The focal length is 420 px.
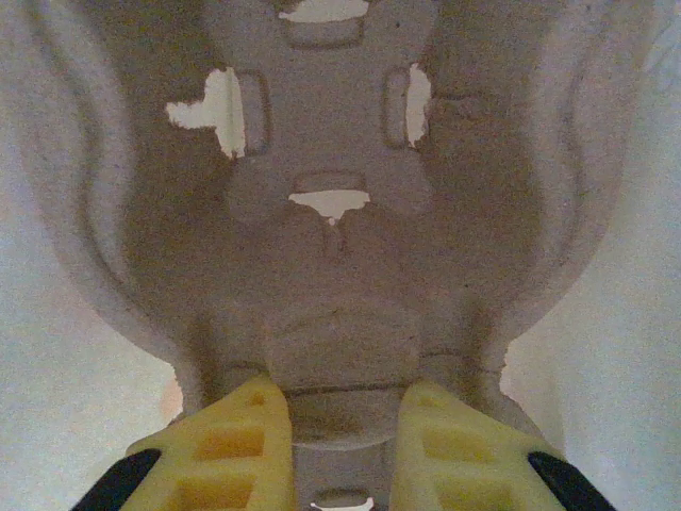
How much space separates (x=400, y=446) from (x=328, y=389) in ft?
0.07

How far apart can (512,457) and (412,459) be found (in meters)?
0.01

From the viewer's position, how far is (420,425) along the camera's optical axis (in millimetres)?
72

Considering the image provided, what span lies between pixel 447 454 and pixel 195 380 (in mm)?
52

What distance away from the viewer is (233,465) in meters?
0.06

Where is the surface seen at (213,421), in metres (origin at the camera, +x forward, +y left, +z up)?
(0.073, 0.022, -0.029)

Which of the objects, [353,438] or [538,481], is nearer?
[538,481]

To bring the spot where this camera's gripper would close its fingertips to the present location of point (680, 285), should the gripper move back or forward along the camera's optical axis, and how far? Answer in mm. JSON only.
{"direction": "forward", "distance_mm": 43}

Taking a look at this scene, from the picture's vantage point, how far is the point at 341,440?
83mm

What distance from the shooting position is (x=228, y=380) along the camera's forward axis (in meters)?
0.09

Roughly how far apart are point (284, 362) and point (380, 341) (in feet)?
0.07

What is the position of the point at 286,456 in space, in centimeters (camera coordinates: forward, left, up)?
(6.3, 0.8, -3.0)

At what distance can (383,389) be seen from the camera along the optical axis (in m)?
0.09

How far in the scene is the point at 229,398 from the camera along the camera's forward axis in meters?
0.08

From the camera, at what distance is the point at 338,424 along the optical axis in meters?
0.09

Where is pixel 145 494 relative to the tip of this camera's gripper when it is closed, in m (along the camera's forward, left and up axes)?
(-0.040, 0.026, 0.003)

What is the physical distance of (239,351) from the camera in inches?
3.54

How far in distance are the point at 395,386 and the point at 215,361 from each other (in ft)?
0.13

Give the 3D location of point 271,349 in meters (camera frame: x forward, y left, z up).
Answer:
(0.083, 0.013, -0.019)

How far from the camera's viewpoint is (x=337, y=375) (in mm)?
85

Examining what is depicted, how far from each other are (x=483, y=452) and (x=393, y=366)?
25mm

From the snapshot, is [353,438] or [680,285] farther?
[680,285]

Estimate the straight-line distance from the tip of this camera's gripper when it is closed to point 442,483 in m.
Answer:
0.04

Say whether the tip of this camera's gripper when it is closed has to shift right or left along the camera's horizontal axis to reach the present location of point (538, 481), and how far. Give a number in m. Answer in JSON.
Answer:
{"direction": "right", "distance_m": 0.026}

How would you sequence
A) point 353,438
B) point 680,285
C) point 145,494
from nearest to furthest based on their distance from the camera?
point 145,494, point 353,438, point 680,285

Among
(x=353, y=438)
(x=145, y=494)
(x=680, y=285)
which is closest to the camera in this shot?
(x=145, y=494)
